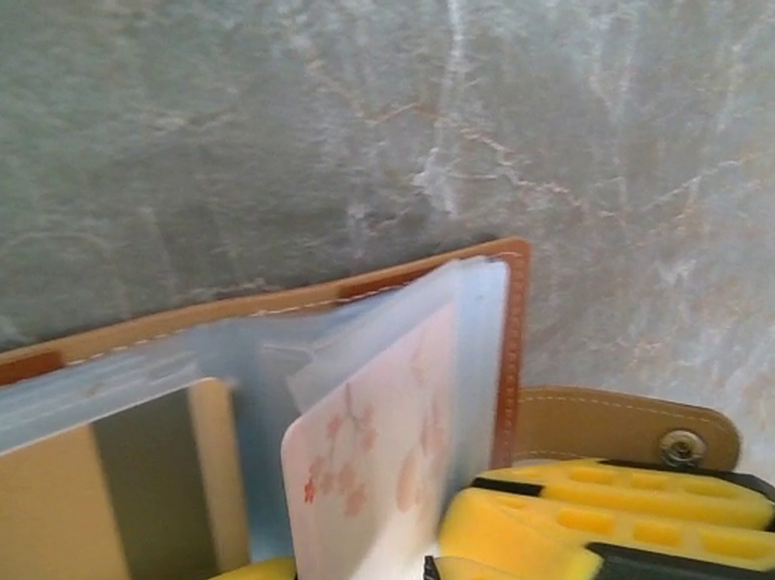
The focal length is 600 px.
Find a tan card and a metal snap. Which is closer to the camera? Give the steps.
Tan card: at (20, 544), depth: about 6.2 cm
Metal snap: at (682, 447), depth: about 15.1 cm
Depths: 6.2 < 15.1
Answer: tan card
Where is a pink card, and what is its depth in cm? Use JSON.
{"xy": [382, 437], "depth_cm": 9.5}
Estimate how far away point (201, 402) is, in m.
0.075
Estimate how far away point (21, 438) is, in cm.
6.1
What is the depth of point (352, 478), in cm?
8.8
